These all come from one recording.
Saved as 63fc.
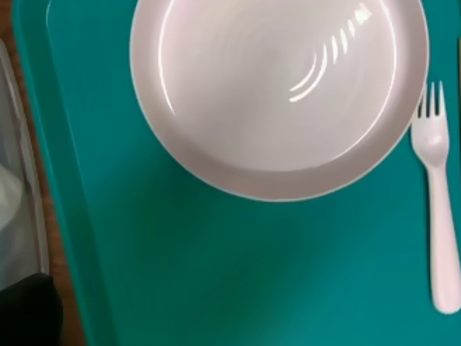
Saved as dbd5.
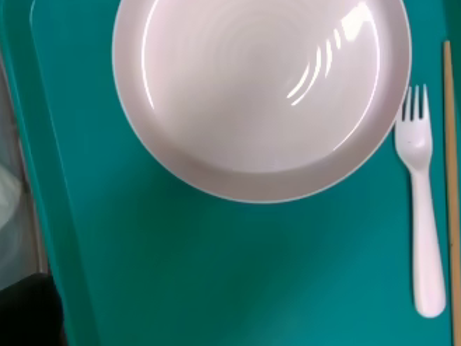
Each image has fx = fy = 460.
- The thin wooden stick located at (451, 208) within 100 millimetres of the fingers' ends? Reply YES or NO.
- NO
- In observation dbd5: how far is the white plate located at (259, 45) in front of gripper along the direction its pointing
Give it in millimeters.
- 228 millimetres
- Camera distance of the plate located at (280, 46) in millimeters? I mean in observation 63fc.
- 297 millimetres
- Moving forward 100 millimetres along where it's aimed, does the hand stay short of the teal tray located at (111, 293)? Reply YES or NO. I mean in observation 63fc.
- YES
